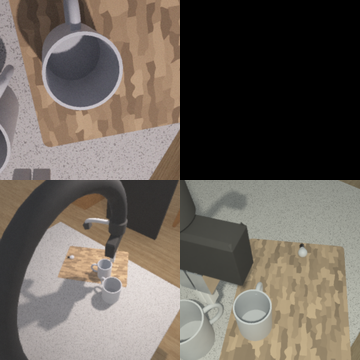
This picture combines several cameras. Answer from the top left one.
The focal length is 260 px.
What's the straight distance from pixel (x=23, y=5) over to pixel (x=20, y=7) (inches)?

0.2 in

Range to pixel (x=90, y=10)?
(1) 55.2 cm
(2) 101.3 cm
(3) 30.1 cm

3

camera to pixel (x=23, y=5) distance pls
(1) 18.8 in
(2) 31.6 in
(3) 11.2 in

3

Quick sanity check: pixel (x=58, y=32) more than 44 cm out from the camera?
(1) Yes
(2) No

2

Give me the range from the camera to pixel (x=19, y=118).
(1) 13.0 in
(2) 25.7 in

1

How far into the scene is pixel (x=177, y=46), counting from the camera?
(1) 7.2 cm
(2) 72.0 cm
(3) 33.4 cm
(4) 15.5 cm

3

